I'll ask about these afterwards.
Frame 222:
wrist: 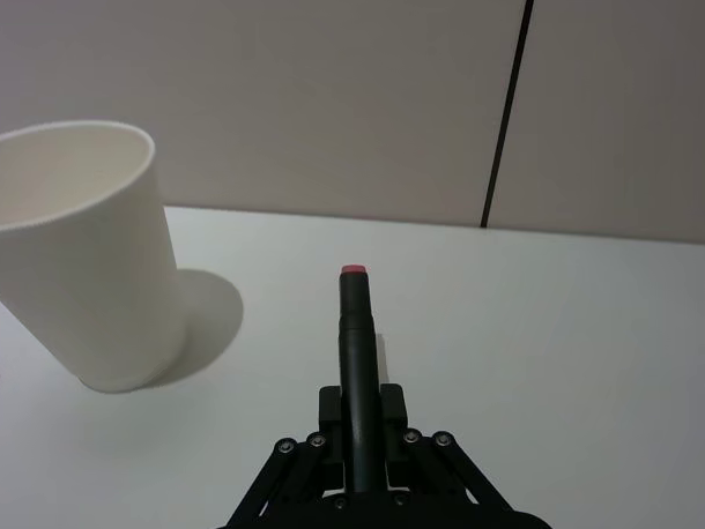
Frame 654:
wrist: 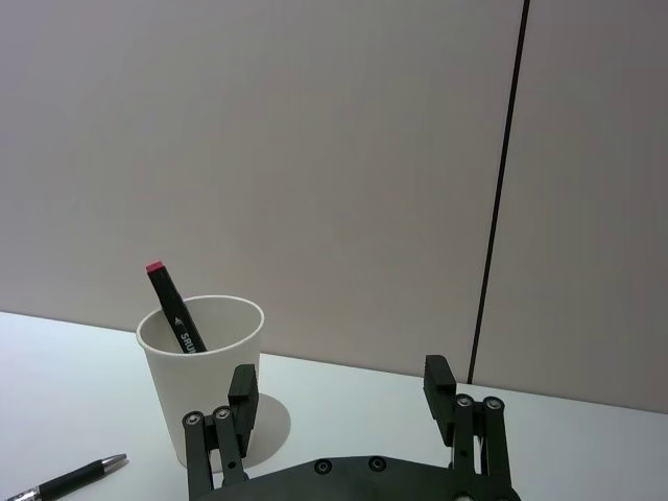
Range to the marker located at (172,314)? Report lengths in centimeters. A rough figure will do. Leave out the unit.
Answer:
31
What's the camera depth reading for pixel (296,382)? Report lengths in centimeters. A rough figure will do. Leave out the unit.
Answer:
42
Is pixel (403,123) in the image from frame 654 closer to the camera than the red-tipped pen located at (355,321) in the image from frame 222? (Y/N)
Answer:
N
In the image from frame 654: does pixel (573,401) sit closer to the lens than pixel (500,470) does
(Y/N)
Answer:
N
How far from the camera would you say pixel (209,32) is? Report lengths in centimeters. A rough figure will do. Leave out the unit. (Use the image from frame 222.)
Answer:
28
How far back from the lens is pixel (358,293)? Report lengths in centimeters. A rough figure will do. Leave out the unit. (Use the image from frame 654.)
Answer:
42
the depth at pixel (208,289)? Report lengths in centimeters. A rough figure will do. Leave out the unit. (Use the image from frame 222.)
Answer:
30
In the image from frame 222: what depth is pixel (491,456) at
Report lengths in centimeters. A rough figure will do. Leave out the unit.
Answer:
22
